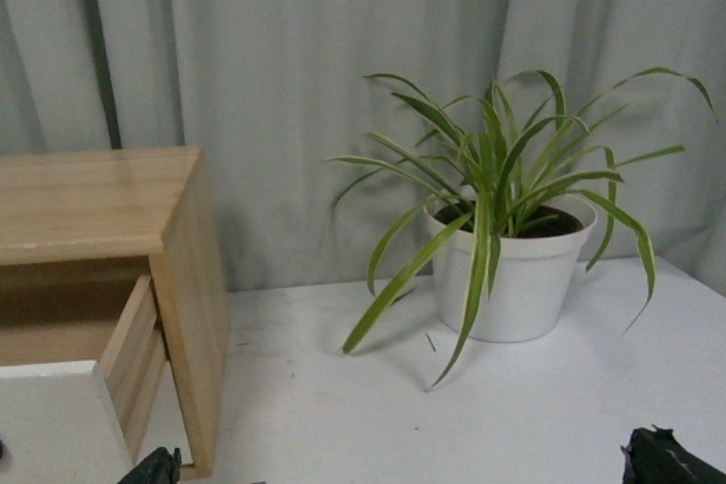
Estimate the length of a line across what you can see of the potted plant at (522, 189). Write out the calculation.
True span ≈ 29.3 cm
Edge pixels: (519, 74), (526, 340)
Span in pixels = √((526 - 519)² + (340 - 74)²) = 266 px
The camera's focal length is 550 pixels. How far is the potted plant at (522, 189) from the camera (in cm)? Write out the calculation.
Distance from the camera = focal length × true span / span in pixels = 550 × 29.3 / 266 = 60.6 cm
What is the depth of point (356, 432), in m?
0.50
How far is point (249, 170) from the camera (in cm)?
64.4
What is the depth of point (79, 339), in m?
0.37
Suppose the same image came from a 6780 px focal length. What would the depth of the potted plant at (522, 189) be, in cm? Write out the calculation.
Distance from the camera = focal length × true span / span in pixels = 6780 × 29.3 / 266 = 746.8 cm
